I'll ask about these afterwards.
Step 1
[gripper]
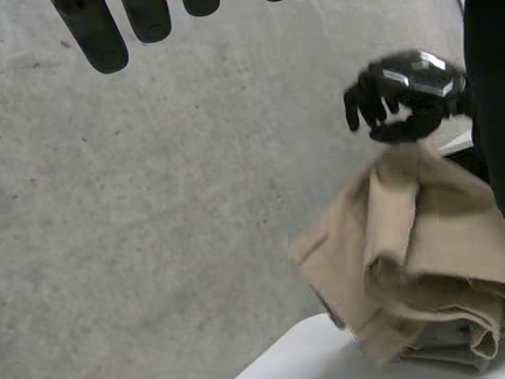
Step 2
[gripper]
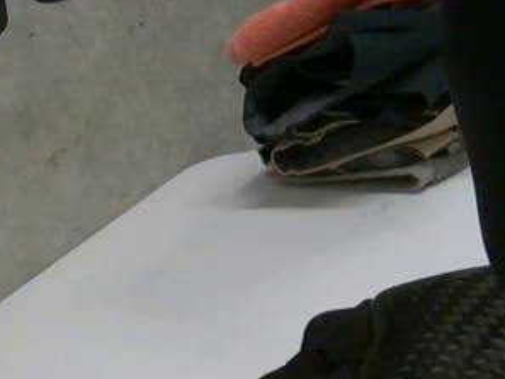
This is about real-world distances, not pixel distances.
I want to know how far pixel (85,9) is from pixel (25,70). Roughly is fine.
~14 cm
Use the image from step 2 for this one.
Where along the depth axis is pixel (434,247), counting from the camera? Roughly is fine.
Estimated at 48 cm.
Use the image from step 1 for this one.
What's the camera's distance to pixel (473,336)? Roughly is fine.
Maybe 49 cm.
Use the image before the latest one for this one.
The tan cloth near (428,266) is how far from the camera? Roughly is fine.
Approximately 48 cm.
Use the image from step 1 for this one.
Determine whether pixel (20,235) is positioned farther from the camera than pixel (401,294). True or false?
true
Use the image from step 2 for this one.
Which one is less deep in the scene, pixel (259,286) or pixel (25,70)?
Should be pixel (259,286).
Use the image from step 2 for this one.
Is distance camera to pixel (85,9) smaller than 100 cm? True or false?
true
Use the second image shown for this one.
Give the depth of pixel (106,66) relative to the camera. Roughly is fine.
Roughly 87 cm.
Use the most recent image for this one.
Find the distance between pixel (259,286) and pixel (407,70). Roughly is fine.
21 cm
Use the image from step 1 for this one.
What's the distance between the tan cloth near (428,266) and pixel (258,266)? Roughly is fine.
Just about 45 cm.
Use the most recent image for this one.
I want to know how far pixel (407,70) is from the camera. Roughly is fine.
It's 55 cm away.
